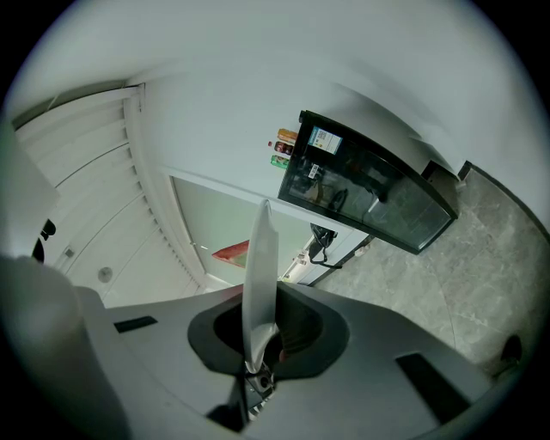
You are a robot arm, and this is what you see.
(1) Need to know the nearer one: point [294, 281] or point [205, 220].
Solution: Point [205, 220]
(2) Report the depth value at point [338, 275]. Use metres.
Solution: About 1.58 metres
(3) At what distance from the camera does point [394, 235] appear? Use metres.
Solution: About 0.60 metres
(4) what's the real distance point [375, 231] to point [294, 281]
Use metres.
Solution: About 1.83 metres
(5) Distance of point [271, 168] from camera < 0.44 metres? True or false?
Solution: False
